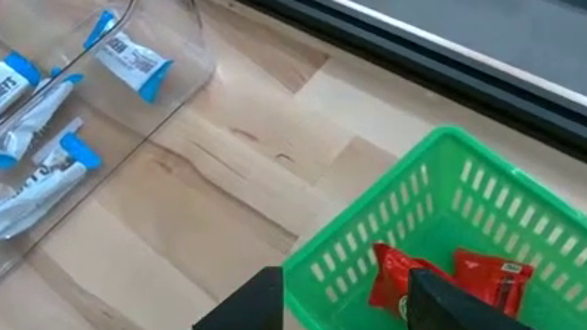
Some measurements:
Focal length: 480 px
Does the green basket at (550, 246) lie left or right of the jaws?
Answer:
Right.
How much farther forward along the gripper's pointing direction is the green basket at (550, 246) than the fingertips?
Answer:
About 9.8 cm.
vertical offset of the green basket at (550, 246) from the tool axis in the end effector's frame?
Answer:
Down: 3.3 cm.
